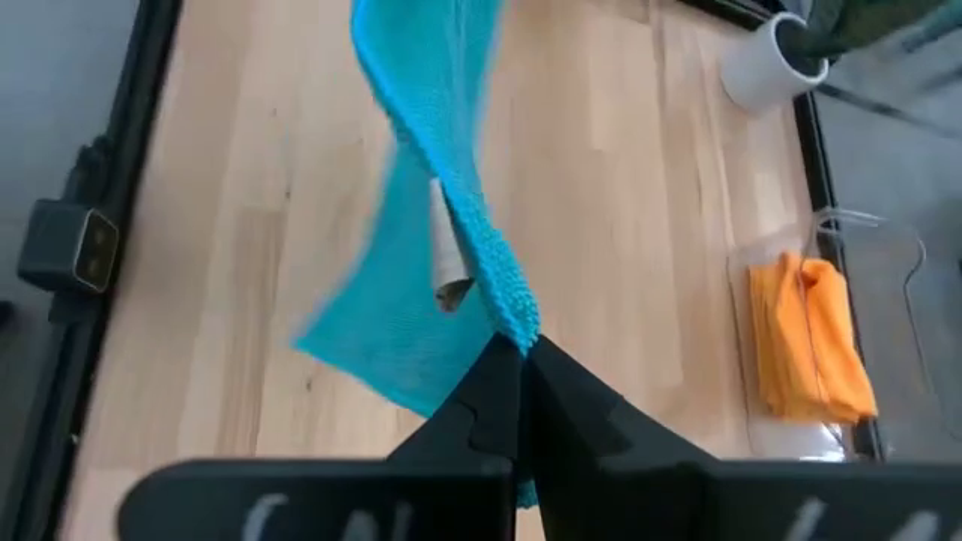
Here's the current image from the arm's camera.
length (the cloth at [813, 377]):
6.7 inches
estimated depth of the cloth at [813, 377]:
17.5 inches
